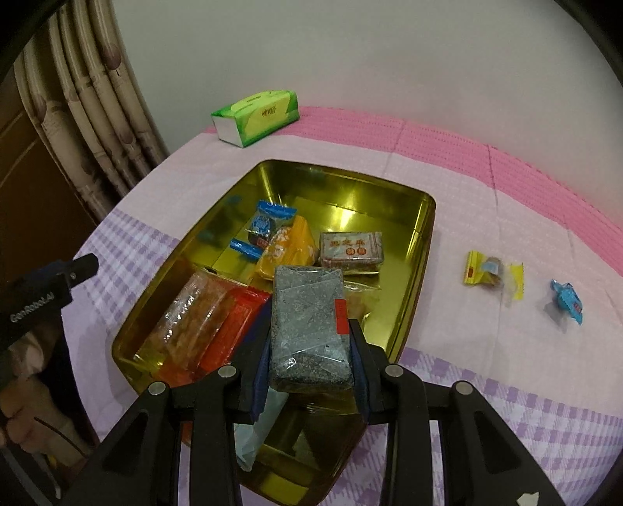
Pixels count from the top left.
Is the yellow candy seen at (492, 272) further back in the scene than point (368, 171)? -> No
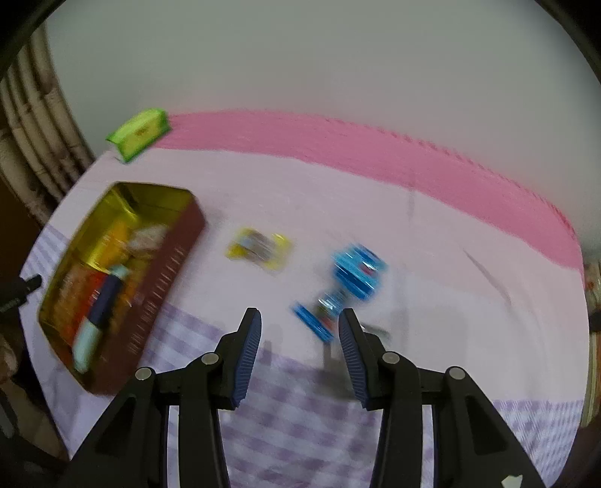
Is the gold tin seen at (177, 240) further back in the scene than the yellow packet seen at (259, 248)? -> No
